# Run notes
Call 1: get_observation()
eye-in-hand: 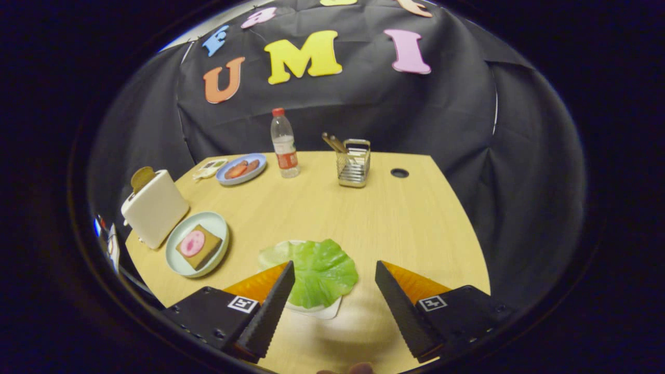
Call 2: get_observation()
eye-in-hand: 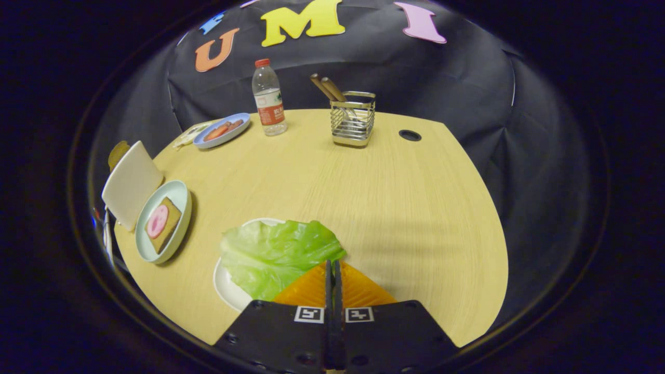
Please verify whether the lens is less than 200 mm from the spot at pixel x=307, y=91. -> No
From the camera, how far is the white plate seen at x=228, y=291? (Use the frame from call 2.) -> 123 mm
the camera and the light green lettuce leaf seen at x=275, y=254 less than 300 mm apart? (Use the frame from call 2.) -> Yes
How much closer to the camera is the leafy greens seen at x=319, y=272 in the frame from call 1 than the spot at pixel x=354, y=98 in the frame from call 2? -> 314 mm
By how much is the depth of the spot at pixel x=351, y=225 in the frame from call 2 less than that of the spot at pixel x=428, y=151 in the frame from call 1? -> 462 mm
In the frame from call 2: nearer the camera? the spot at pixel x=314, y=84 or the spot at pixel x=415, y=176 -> The spot at pixel x=415, y=176
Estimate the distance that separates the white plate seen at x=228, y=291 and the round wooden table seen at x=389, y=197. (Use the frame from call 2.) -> 255 mm
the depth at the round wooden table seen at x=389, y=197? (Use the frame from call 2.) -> 229 mm
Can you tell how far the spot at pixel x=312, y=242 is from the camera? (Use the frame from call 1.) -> 260 mm
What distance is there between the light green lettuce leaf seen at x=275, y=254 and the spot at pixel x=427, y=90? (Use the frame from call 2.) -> 699 mm
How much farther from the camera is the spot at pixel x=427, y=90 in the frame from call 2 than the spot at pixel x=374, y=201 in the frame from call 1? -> 66 mm
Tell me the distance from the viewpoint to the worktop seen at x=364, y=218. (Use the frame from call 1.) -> 332 mm
